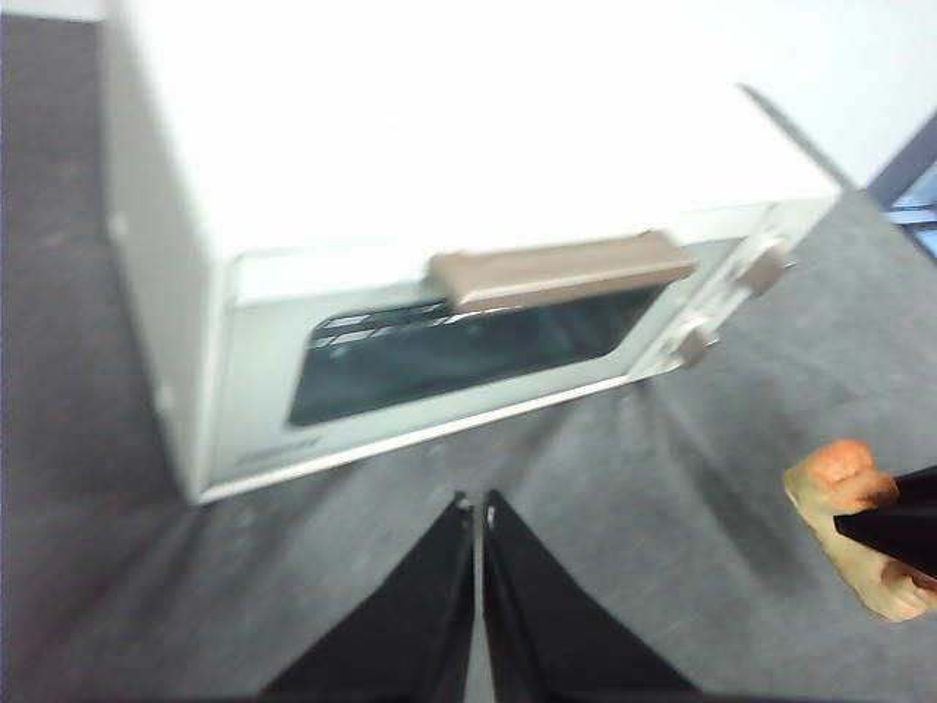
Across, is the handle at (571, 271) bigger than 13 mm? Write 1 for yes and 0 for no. 1
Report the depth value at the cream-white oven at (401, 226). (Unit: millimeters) 241 mm
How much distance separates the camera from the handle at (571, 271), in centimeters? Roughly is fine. 28 cm
